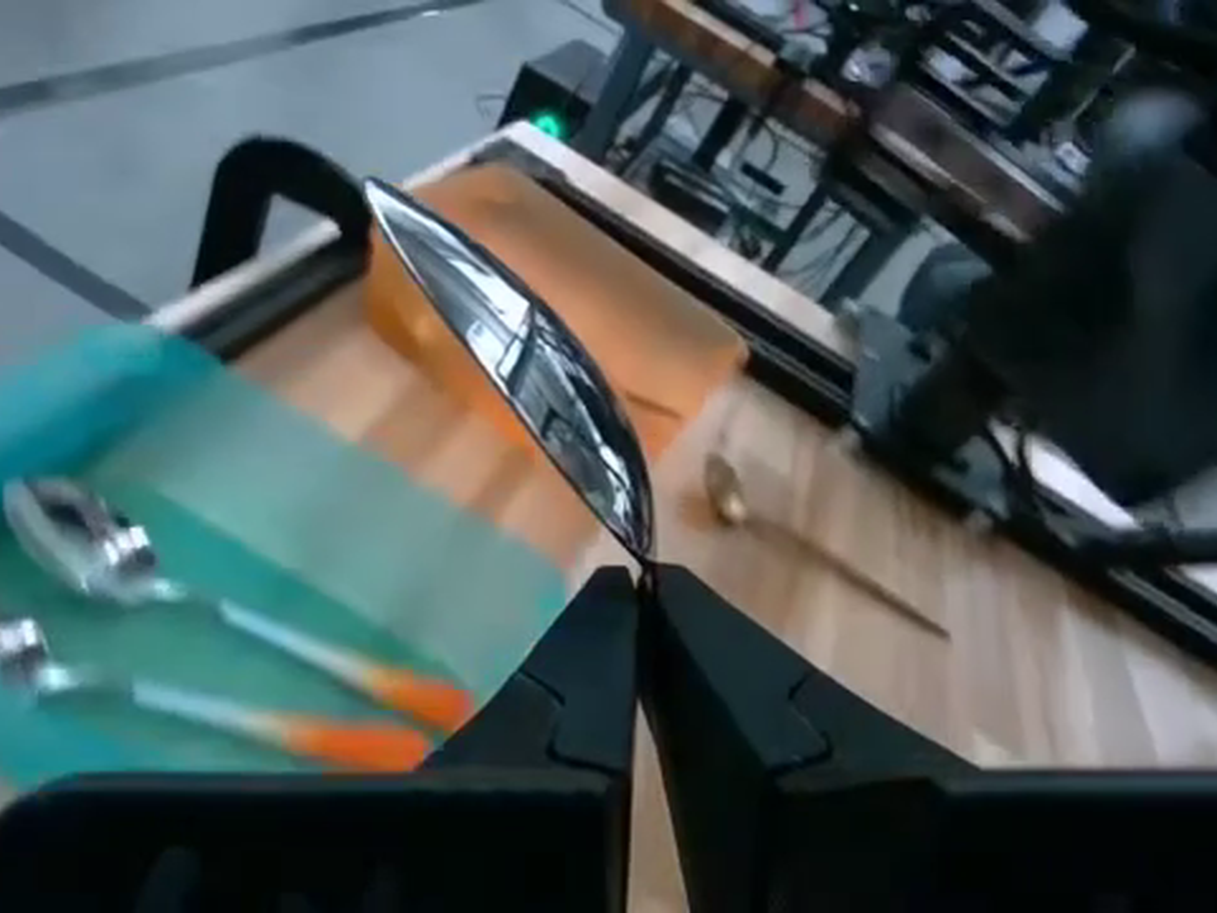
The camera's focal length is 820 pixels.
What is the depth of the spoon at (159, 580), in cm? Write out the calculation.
Physical size ≈ 15.7 cm
Edge pixels: (3, 498), (429, 724)
Size in pixels = √((429 - 3)² + (724 - 498)²) = 482 px
Depth = focal length × physical size / size in pixels = 820 × 15.7 / 482 = 26.7 cm
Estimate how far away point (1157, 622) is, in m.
0.57
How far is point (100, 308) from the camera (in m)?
1.58
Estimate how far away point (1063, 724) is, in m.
0.46
